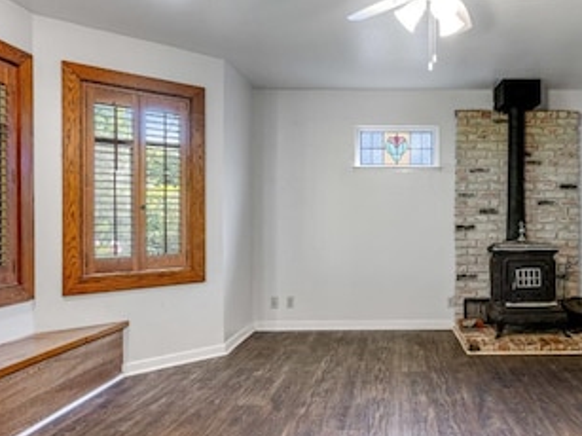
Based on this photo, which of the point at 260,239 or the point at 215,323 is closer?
the point at 215,323

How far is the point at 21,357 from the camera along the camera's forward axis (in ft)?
10.1

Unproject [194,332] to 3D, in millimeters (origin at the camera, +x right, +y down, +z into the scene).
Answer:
(-726, 940, 4290)

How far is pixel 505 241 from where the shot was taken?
4.58 meters

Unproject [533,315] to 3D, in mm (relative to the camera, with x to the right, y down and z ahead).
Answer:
(2229, 903, 4082)

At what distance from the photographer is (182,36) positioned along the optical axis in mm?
3942

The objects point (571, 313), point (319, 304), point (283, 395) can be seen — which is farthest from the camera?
point (319, 304)

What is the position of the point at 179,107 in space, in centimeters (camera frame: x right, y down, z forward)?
(-83, -89, 422)

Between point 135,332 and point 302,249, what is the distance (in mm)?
1791

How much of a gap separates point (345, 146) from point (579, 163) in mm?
2471

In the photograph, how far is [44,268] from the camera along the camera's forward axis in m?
3.77

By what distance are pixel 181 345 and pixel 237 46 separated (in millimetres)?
2438

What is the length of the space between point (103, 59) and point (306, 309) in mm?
2868

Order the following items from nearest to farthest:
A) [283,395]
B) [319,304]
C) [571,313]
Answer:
[283,395] < [571,313] < [319,304]

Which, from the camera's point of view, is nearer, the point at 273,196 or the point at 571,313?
the point at 571,313

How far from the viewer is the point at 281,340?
479 cm

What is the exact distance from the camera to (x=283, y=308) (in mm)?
5221

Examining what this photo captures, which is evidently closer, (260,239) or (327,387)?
(327,387)

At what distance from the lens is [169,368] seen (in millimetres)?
4082

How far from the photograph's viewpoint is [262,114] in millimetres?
5281

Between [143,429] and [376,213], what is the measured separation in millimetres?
2942

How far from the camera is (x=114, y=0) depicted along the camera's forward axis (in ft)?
11.1

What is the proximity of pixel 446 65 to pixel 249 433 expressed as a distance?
3.24 metres
